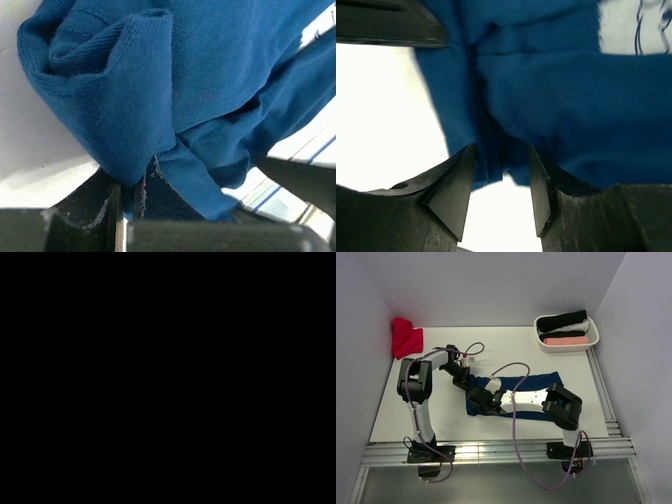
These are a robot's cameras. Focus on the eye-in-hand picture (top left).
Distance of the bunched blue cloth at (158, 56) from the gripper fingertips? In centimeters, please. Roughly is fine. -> That's about 7 centimeters.
